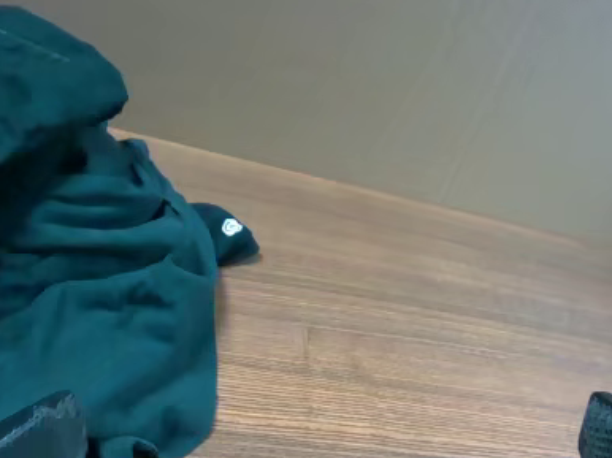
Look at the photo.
Looking at the image, are the gripper's fingertips to the left or to the right of the small white logo at [232, 227]?
=> right
Hey, can you tell whether the garment at [24, 273] is left or right of the gripper in this picture?
=> left
Is the small white logo at [232, 227] farther from the camera than the garment at [24, 273]? Answer farther if so, closer if not.
=> farther
